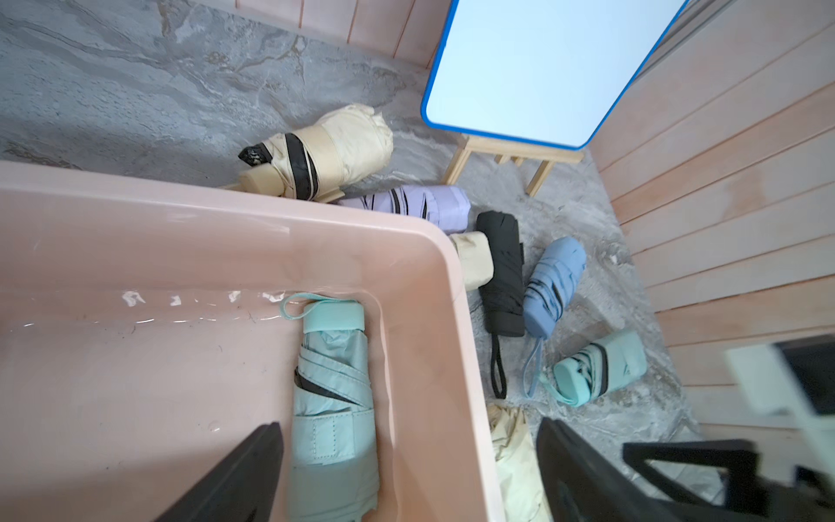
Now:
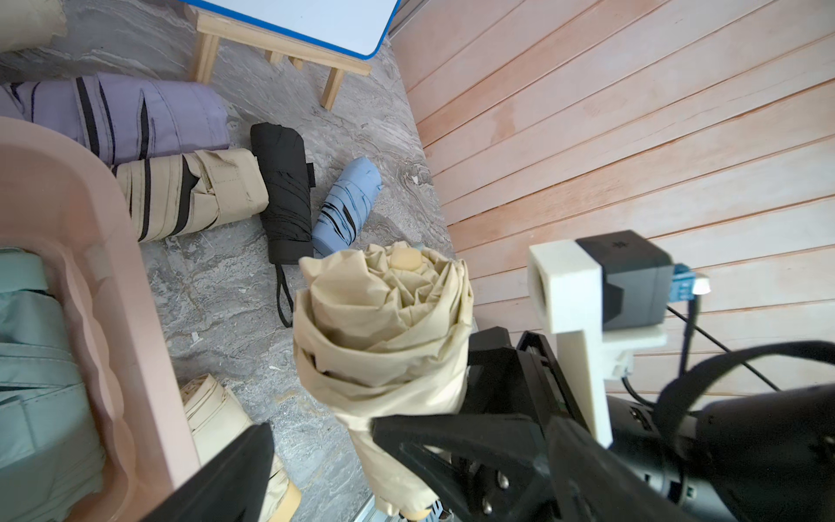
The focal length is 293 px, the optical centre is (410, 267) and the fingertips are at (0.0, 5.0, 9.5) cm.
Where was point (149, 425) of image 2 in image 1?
[462, 447]
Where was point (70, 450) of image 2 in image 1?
[367, 464]
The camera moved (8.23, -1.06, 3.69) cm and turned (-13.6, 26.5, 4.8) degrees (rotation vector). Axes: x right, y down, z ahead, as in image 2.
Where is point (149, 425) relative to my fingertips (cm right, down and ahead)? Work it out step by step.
In image 1: (462, 447)
Lens distortion: small
With the camera's turn undone = (462, 447) rotated by (13.6, -26.5, -4.8) degrees = (336, 364)
Parallax in x = 336 - 149 = 187 px
Pixels from centre = 336 - 410 = -74 px
Depth = (focal length * move right - pixels from centre * move ahead) / parallax = (293 * 8.23 - (-74) * 3.69) / 187 = (2411.39 - (-273.06)) / 187 = 2684.45 / 187 = 14.4 cm
Right of the camera: about -12.9 cm
Down from the camera: about 7.3 cm
Offset = (right, down, depth) - fingertips = (-12.9, 7.3, 14.4) - (0.0, 5.0, 9.5) = (-12.9, 2.3, 4.9) cm
Would closing now pinch that exact spot? no
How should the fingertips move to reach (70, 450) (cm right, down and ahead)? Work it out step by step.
In image 1: (367, 464)
Lens distortion: small
With the camera's turn undone = (367, 464) rotated by (13.6, -26.5, -4.8) degrees = (239, 407)
Parallax in x = 239 - 70 = 169 px
Pixels from centre = 239 - 410 = -171 px
Depth = (focal length * move right - pixels from centre * move ahead) / parallax = (293 * 8.23 - (-171) * 3.69) / 169 = (2411.39 - (-630.99)) / 169 = 3042.38 / 169 = 18.0 cm
Right of the camera: about -21.0 cm
Down from the camera: about 10.6 cm
Offset = (right, down, depth) - fingertips = (-21.0, 10.6, 18.0) - (0.0, 5.0, 9.5) = (-21.0, 5.6, 8.5) cm
Would closing now pinch that exact spot? no
